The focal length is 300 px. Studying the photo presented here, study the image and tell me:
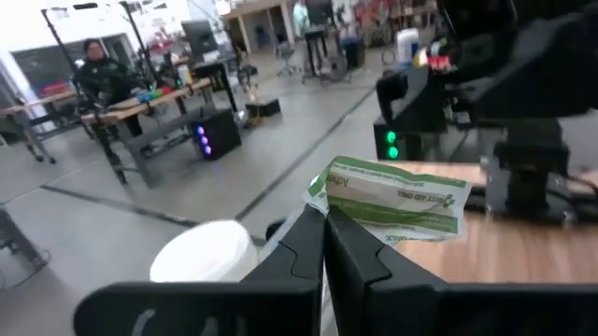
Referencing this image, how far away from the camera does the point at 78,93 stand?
3.27 metres

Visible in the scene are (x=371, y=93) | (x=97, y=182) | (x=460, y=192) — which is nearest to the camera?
(x=460, y=192)

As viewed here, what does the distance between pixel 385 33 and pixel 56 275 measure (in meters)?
5.51

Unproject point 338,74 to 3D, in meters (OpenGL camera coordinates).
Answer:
(0.653, 1.666, -5.223)

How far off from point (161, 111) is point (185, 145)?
2.026 ft

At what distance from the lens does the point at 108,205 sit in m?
3.10

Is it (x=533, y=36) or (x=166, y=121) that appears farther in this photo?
(x=166, y=121)

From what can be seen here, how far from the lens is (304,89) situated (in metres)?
5.42

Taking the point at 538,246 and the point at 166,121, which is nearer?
the point at 538,246

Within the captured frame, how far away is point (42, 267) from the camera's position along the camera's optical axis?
2339mm

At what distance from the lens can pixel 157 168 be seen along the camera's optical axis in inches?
144.77

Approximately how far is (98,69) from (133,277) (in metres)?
2.43

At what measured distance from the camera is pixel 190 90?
343.2cm

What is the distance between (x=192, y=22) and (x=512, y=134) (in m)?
4.04

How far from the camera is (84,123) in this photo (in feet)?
10.66

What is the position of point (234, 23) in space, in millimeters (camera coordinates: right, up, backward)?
(-1214, 2708, -5548)

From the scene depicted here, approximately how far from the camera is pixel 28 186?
13.520 feet

